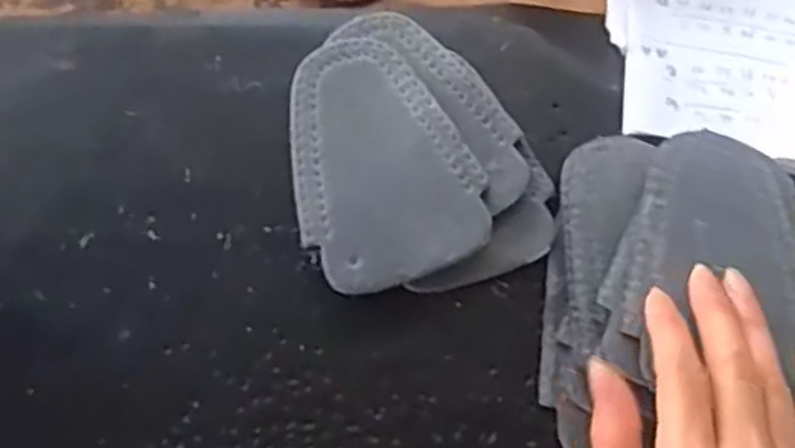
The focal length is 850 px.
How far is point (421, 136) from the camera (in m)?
0.425
